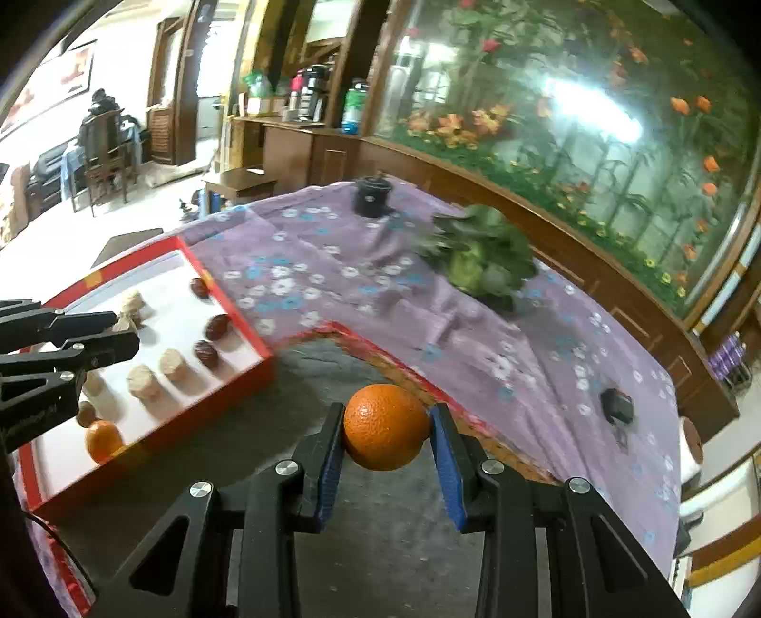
Prompt: If someone wrongly assumed the leafy green plant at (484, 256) and the orange at (386, 426) were equally far from the camera, would they overestimate or underestimate how big the leafy green plant is compared with the orange at (386, 426)?
[A] underestimate
[B] overestimate
Response: A

Prompt: If this photo were rotated 180 degrees, which would then sit nearer the top edge, the leafy green plant or the orange at (386, 426)?
[A] the orange
[B] the leafy green plant
Response: A

Prompt: If the lens is focused on the leafy green plant, should I tell the photographer to turn the focus farther or nearer to sharpen the orange at (386, 426)?
[A] farther
[B] nearer
Response: B

Prompt: Suppose a life-size photo of the orange at (386, 426) is scaled to the real-world size of the leafy green plant. Does it get enlarged?
[A] yes
[B] no
Response: A

